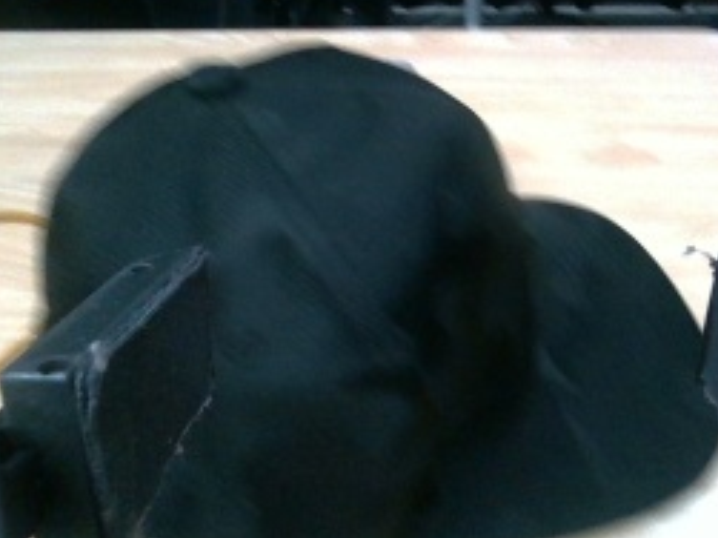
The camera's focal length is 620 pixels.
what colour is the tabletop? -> it's a light, pale wood colour.
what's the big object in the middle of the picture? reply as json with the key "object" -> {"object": "baseball cap"}
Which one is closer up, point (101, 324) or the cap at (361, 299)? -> point (101, 324)
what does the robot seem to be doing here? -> it seems to be reaching in to pick up or move the item on the table, though one photo can't show which.
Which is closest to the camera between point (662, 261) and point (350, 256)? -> point (350, 256)
